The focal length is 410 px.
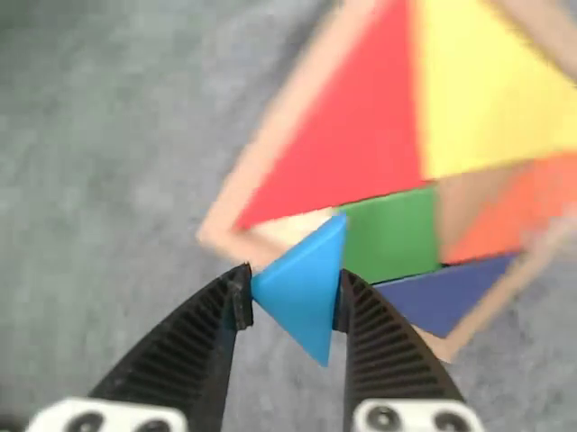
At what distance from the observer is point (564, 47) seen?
15.0 centimetres

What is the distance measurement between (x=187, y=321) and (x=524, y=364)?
184 mm

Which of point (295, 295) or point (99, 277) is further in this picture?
point (99, 277)

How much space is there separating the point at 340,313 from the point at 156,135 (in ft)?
0.302

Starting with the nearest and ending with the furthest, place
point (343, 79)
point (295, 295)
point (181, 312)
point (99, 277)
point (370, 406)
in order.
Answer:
point (370, 406)
point (181, 312)
point (295, 295)
point (343, 79)
point (99, 277)

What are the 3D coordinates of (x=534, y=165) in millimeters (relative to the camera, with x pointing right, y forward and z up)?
(99, 162, 19)

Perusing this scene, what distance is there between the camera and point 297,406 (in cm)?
20.3

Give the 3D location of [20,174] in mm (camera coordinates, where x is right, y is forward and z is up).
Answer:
(-98, 153, 14)

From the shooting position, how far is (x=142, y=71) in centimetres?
14.4

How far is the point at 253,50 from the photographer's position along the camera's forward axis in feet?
0.473

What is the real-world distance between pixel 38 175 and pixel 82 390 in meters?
0.102

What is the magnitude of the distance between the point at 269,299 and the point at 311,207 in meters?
0.048

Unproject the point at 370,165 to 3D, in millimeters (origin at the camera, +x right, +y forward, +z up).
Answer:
(32, 154, 18)

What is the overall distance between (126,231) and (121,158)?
0.029 meters

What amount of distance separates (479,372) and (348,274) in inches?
4.94

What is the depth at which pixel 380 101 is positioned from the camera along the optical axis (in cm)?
14.6

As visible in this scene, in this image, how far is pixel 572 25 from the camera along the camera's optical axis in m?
0.148

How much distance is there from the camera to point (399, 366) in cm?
8.8

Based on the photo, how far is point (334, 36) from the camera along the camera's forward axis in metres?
0.140

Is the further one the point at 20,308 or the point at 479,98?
the point at 20,308

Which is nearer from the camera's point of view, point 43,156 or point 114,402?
point 114,402

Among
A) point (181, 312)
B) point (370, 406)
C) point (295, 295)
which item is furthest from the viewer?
point (295, 295)

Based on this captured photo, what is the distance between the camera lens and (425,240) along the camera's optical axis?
0.556 feet
